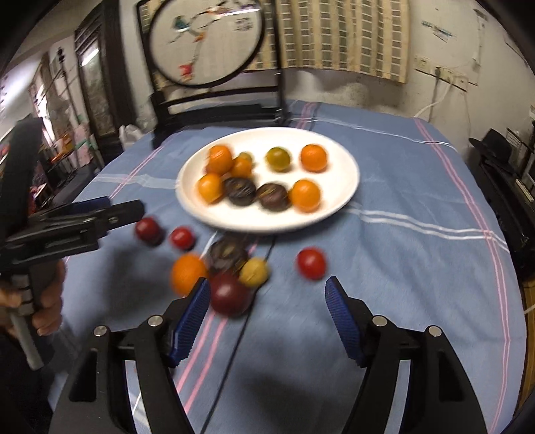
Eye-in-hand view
Q1. Someone meant to say 'the right one' of the red tomato at column 311, row 261 and the orange at column 188, row 268, as the camera sees them, but said 'the left one' by mistake. Which did they intend, the red tomato at column 311, row 261 or the orange at column 188, row 268?
A1. the red tomato

Q2. If the red tomato at column 311, row 261 is struck on the side facing away from the orange at column 188, row 268, which way does it get knocked from the camera's view, right or left?
A2. left

